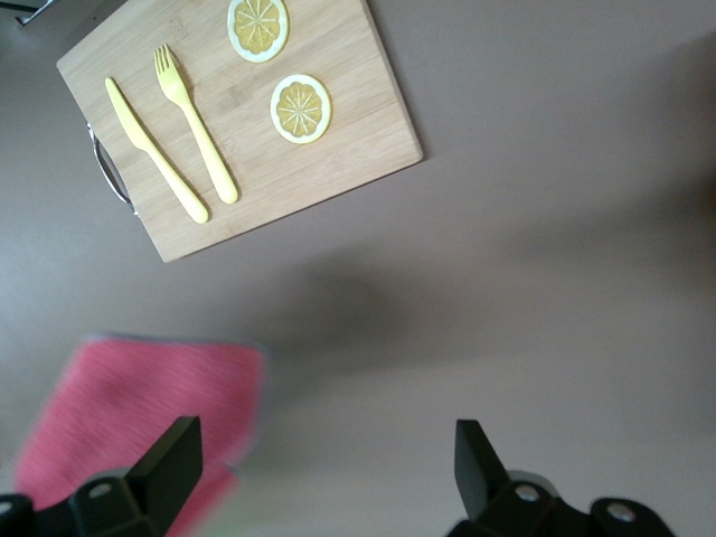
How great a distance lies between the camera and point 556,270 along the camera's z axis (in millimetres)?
385

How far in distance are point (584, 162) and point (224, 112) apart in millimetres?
328

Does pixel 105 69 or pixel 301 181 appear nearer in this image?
pixel 301 181

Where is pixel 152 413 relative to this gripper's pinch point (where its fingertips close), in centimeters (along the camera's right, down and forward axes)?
(-11.4, 2.6, 9.4)

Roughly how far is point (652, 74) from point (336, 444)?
1.651ft

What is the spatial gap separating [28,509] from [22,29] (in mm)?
575

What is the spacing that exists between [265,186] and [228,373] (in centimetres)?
22.0

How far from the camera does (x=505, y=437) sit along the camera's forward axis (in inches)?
18.42

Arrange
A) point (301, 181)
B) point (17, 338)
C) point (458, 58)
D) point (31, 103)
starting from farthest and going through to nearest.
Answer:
point (17, 338) > point (31, 103) > point (301, 181) > point (458, 58)

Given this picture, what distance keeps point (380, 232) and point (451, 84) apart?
14.6cm

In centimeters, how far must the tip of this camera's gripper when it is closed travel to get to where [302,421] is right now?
42.3

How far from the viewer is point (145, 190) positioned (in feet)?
1.600

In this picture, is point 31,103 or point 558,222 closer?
point 558,222

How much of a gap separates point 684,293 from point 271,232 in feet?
1.272

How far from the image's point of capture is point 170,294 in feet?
1.812

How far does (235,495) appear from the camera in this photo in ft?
2.197

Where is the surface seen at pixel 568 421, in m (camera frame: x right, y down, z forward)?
(0.211, 0.153, 0.436)

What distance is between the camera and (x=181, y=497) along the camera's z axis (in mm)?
134

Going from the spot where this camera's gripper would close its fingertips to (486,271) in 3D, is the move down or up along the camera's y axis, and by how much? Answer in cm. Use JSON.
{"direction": "up", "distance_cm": 5.9}

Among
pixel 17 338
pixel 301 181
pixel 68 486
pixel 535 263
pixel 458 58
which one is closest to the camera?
pixel 68 486

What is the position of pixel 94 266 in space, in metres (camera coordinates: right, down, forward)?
(-0.360, -0.005, 0.581)

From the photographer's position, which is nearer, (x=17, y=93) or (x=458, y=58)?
(x=458, y=58)

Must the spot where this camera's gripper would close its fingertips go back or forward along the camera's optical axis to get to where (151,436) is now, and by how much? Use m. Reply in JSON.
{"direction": "forward", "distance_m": 0.089}

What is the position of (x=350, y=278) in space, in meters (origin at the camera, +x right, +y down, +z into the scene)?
(-0.011, 0.008, 0.456)

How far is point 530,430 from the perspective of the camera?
454 millimetres

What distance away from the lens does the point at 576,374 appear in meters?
0.414

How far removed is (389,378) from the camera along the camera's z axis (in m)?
0.489
